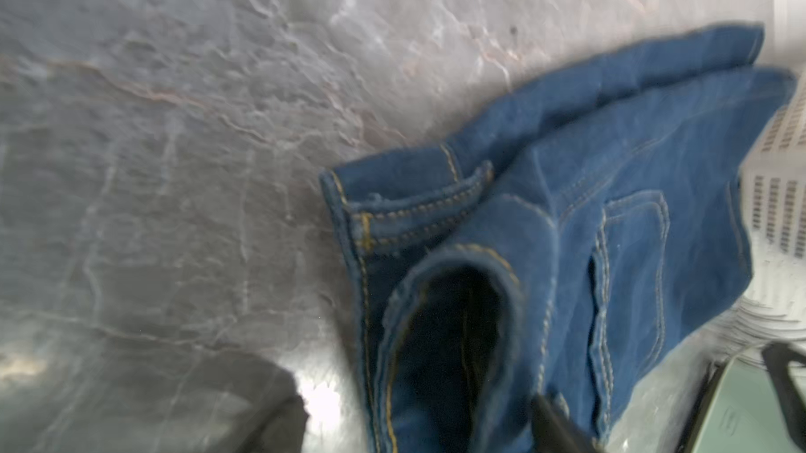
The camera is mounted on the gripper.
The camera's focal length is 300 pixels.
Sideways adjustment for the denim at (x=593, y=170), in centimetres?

8.3 centimeters right

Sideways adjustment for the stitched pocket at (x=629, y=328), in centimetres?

14.9 centimeters right

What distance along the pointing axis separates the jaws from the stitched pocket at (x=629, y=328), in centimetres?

9.5 centimeters

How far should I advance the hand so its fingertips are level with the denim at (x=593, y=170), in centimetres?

7.5 centimeters

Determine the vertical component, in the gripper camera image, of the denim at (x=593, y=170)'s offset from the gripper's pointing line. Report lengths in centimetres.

5.1 centimeters up

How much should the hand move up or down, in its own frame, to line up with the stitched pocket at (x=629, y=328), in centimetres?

5.9 centimeters down

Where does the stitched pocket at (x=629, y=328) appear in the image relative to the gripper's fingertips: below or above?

above

